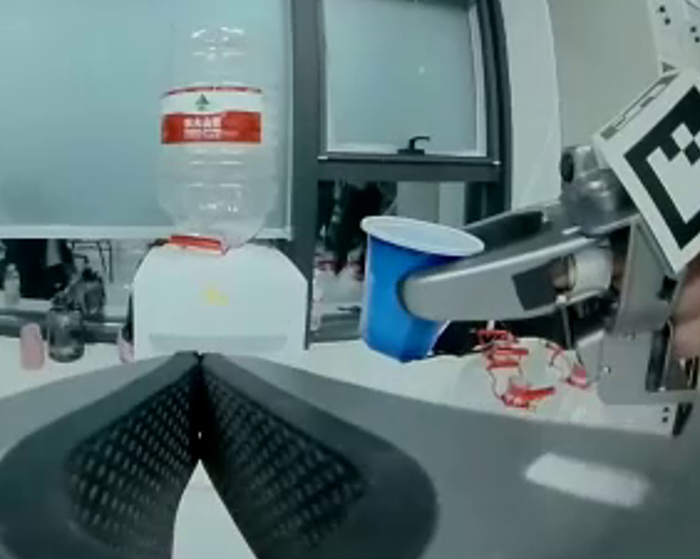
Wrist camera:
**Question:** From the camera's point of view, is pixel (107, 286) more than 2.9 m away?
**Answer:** no

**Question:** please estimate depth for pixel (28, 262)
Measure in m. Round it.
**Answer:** 1.06

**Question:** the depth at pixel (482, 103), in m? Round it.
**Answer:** 1.56

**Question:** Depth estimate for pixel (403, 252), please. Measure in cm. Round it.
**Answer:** 22

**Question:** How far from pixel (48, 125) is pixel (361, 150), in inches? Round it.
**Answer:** 45

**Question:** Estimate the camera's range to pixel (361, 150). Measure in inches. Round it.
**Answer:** 54

